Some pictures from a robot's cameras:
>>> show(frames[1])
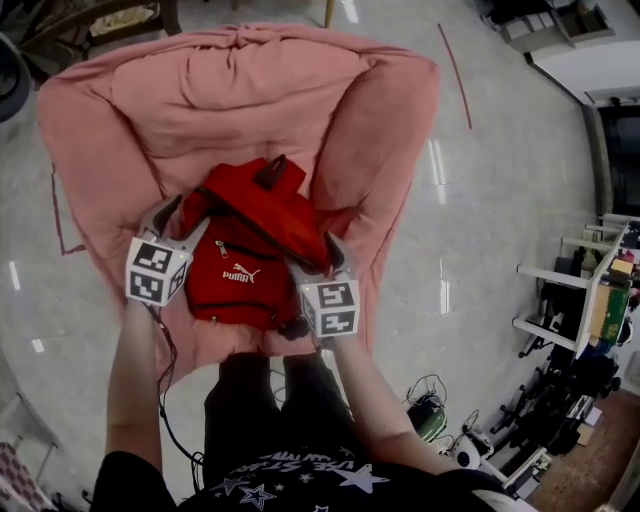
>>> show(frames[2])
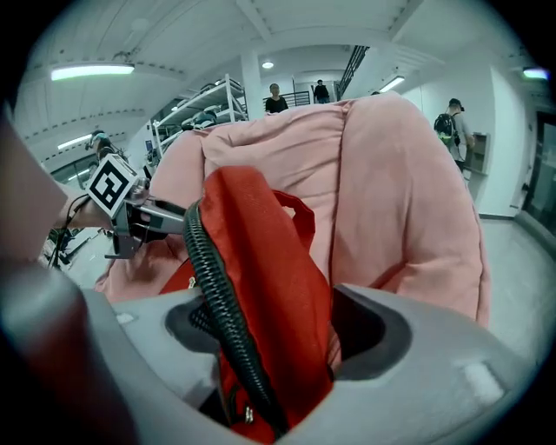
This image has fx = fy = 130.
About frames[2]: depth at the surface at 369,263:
14 centimetres
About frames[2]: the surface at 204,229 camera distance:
8 centimetres
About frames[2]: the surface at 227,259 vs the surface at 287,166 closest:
the surface at 227,259
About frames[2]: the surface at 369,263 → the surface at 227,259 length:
16 centimetres
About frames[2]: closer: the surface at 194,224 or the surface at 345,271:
the surface at 194,224
